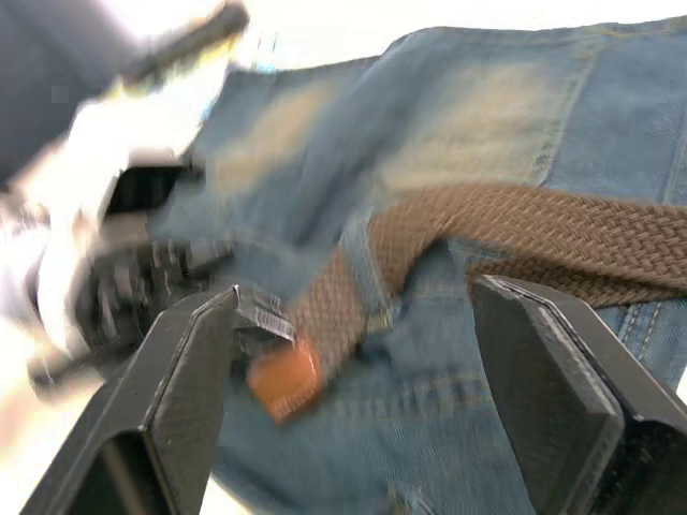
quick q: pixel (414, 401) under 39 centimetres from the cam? Yes
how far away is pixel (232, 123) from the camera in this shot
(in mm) About 441 millimetres
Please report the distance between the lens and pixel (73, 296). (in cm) About 18.1 centimetres
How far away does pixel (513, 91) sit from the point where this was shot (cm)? About 27.4 centimetres
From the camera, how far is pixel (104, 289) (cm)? About 18.2 centimetres
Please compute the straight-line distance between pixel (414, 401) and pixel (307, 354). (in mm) About 57 millimetres
